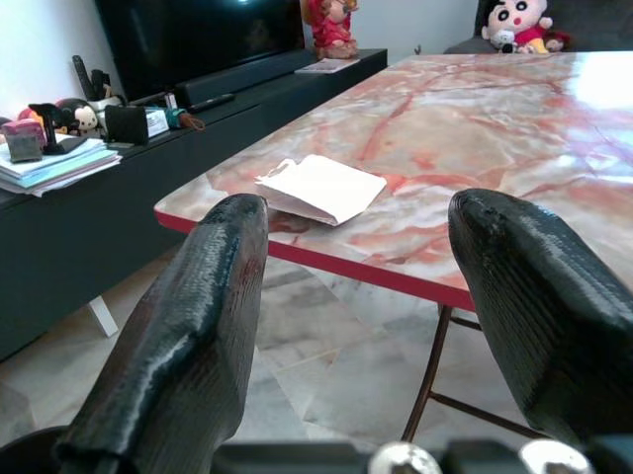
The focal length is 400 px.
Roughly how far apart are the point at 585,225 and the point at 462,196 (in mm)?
285

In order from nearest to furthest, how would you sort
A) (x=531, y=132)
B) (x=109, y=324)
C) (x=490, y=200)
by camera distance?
(x=490, y=200), (x=531, y=132), (x=109, y=324)

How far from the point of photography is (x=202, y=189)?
447mm

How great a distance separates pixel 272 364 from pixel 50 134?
79.9cm

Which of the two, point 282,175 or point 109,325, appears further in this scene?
point 109,325

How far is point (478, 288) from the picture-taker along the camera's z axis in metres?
0.084

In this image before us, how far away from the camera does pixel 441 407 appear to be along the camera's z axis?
955 millimetres

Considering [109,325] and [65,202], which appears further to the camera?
[109,325]

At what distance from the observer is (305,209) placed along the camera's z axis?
33.6 centimetres

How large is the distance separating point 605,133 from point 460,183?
0.713 feet

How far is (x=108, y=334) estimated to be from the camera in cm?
127.0

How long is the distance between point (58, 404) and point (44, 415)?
37 mm

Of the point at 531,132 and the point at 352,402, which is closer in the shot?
the point at 531,132

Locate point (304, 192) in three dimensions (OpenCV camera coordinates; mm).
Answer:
(-9, -34, 347)

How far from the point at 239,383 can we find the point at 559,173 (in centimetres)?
41.7

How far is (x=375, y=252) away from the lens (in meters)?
0.311

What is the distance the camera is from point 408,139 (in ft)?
1.663

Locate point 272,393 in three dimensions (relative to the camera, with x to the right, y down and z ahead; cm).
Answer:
(-11.0, 42.0, 104.6)

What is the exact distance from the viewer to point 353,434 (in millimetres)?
924

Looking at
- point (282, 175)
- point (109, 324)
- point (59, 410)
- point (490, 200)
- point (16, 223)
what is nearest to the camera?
point (490, 200)

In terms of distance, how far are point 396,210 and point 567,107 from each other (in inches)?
14.62

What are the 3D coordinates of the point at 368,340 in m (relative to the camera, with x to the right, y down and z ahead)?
(0.153, 0.311, 1.157)

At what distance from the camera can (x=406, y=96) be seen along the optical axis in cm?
68.5
